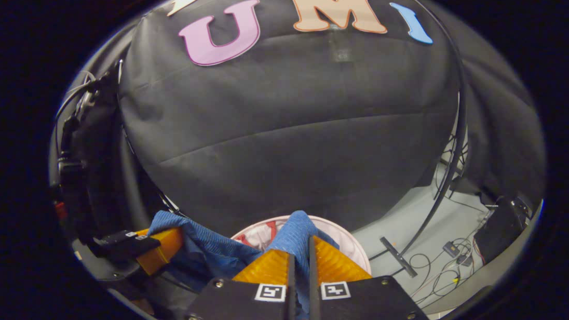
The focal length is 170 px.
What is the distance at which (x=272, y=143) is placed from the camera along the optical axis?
0.542 m

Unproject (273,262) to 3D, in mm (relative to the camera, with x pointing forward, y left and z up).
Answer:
(96, 10, -82)

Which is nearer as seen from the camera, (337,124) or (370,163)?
(337,124)

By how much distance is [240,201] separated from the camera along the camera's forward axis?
2.092ft

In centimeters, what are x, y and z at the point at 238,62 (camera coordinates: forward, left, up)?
(42.3, 15.2, 34.9)

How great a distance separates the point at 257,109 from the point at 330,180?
393 millimetres

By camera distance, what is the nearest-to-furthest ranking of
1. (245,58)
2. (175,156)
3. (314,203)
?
(245,58) < (175,156) < (314,203)

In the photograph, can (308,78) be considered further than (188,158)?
No

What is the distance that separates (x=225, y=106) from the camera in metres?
0.487

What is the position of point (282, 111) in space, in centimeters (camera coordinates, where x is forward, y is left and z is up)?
(49.9, 0.8, 17.0)

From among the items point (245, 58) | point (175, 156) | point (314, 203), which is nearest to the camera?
point (245, 58)

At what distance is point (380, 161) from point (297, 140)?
350 millimetres

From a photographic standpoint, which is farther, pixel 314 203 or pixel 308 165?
pixel 314 203

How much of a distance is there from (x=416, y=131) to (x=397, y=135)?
112mm

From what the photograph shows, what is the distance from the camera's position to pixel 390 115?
488 millimetres

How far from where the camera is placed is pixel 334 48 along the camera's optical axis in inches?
15.55

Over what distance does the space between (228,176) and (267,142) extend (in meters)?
0.207

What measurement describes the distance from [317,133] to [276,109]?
157 mm

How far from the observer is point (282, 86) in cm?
46.3

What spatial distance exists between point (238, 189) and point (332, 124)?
0.431 meters

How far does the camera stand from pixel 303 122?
0.512 metres

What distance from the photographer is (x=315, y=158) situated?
1.868 feet

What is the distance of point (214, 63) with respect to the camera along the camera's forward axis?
418mm
